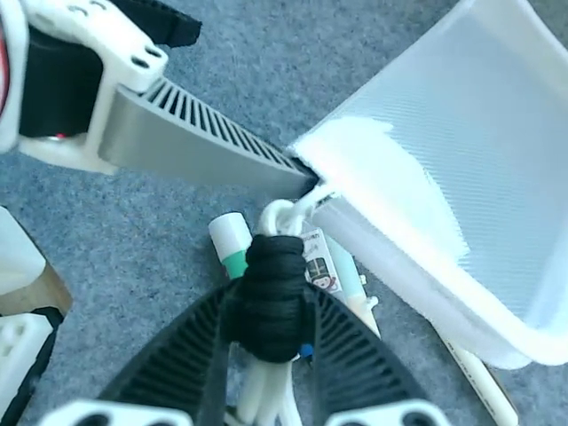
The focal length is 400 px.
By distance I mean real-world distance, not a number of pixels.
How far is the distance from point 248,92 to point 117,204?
0.104m

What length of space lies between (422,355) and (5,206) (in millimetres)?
236

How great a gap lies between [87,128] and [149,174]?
11.6cm

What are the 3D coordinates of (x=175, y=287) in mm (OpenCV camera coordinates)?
(-62, 38, 210)

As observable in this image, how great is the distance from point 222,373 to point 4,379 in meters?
0.141

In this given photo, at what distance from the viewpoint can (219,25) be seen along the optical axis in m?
0.271

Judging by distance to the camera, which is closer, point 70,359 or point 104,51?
point 104,51

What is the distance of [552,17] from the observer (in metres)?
0.287

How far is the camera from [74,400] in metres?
0.189

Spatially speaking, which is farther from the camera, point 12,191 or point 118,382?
point 12,191

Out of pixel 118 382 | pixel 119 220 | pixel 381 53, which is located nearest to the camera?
pixel 118 382

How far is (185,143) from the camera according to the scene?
0.370ft

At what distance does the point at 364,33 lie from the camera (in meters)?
0.274

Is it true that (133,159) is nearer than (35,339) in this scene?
Yes

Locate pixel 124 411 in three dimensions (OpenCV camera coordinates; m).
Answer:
(-0.030, 0.035, 0.071)

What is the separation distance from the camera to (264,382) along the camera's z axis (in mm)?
111

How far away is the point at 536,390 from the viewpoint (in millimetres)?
198

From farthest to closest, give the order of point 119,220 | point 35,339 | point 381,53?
point 381,53 > point 119,220 > point 35,339

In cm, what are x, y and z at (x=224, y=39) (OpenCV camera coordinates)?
(-4.6, -11.6, 26.6)

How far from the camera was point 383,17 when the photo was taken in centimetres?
27.9

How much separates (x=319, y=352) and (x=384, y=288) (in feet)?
0.417

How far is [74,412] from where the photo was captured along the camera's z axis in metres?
0.068
